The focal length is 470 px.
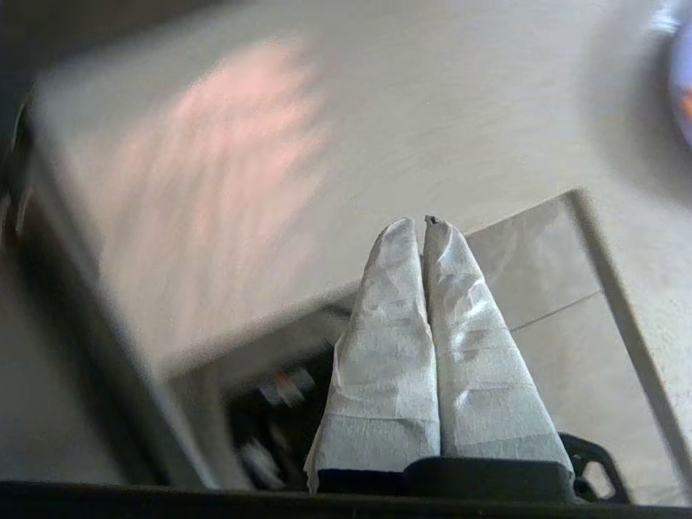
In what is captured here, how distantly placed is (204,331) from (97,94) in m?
0.203

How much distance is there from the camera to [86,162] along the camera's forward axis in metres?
0.373

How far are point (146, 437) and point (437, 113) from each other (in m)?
0.356

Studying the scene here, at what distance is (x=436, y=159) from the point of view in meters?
0.372

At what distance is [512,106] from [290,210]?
0.651 ft

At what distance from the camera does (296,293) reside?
38.0 centimetres

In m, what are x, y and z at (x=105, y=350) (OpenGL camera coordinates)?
(-0.193, -0.073, -0.384)

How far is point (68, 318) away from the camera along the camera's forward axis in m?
0.381

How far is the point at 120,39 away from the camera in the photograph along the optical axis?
369 mm

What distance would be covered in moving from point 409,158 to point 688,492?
37.4 centimetres

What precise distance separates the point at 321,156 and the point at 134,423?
0.266 metres

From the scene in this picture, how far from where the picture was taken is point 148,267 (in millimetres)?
377

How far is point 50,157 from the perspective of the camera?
0.372 meters

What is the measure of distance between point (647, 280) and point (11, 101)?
1.744ft

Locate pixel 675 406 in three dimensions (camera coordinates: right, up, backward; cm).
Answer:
(28.6, -12.8, -38.4)

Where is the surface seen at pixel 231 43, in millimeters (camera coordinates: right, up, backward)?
(-89, 169, -369)

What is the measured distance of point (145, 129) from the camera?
1.221 ft

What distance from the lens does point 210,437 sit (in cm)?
39.3
